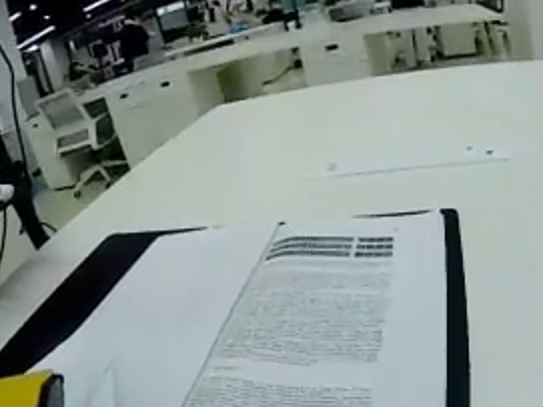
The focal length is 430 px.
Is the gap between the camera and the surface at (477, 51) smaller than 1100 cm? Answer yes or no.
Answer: yes
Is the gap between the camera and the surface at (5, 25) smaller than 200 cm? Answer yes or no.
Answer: no
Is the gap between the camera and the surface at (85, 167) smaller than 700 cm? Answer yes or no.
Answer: yes
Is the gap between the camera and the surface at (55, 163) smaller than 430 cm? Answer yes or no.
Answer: yes
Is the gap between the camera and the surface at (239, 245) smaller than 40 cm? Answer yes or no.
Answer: no
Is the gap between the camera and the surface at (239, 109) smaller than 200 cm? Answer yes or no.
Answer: yes
